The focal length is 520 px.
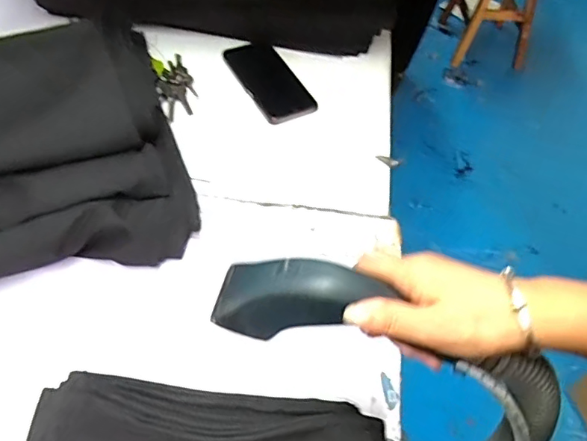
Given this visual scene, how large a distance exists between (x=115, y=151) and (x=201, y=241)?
0.435 feet

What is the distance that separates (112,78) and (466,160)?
65.16 inches

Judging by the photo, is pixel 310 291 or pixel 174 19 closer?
pixel 310 291

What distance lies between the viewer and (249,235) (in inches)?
23.29

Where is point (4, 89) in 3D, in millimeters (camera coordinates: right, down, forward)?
(-296, -134, 537)

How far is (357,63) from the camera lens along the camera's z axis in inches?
31.60

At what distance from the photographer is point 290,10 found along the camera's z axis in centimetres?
74.6

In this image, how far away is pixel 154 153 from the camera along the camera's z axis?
551 mm

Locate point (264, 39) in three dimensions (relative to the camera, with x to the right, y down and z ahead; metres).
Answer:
(-0.044, -0.278, 0.803)

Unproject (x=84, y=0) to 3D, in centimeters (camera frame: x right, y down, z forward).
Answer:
(-30.2, -31.9, 75.9)

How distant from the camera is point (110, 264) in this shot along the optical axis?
1.827 ft

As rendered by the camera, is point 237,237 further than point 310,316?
Yes

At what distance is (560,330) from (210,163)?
1.475ft

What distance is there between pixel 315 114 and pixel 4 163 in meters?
0.390

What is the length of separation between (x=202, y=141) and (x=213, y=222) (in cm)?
13.8

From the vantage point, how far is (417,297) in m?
0.351

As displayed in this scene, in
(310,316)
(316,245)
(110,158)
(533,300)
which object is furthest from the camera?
(316,245)

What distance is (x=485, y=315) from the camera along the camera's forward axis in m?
0.339

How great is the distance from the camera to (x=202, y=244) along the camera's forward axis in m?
0.579

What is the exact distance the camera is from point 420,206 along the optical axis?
179.1cm

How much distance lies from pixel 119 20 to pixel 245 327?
0.474m

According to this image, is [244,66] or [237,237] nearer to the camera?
[237,237]

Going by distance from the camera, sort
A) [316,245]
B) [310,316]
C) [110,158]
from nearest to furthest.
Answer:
[310,316] < [110,158] < [316,245]
